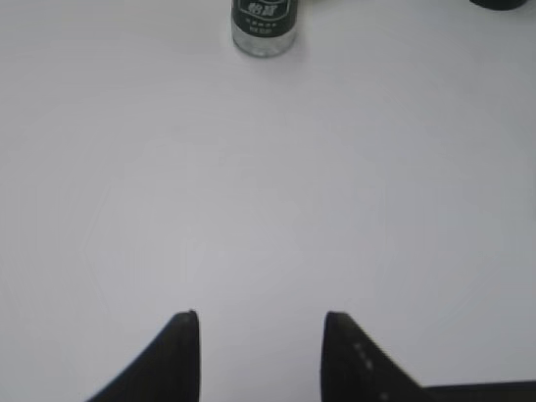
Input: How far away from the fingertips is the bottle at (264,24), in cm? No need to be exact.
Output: about 34 centimeters
